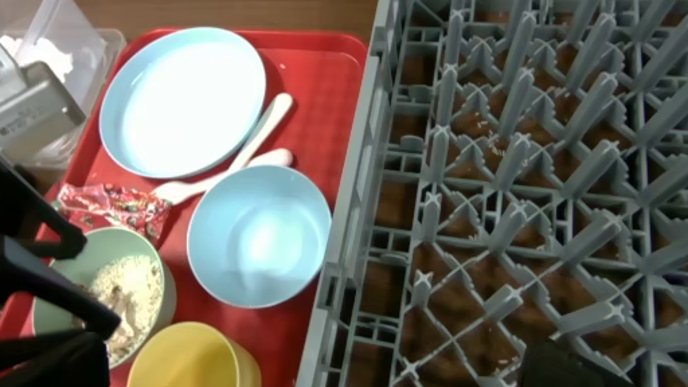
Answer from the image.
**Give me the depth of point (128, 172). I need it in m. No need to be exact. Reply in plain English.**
The z-distance from the camera to point (128, 172) is 0.44 m.

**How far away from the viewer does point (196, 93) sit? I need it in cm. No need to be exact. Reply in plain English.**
Relative to the camera, point (196, 93) sits at a depth of 46 cm.

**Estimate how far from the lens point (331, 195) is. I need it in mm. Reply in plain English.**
From the lens, point (331, 195) is about 398 mm away.

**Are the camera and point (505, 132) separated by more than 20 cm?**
yes

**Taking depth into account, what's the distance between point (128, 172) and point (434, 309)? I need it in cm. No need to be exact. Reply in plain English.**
The segment joining point (128, 172) and point (434, 309) has a length of 33 cm.

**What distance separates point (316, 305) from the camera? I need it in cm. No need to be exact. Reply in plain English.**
Along the camera's viewing axis, point (316, 305) is 26 cm out.

